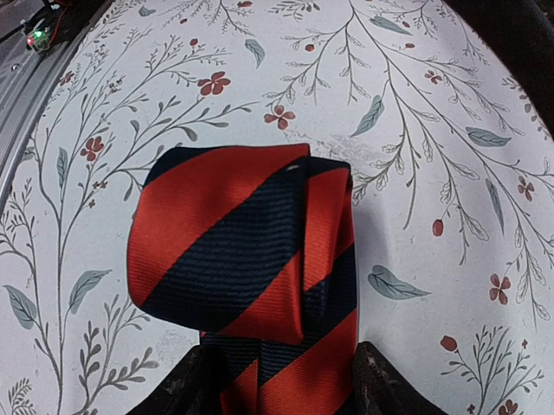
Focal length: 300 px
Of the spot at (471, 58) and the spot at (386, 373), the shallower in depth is the spot at (386, 373).
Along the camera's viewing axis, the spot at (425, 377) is 0.090 m out.
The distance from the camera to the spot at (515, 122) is 0.141 m.
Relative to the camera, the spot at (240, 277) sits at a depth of 0.067 m.
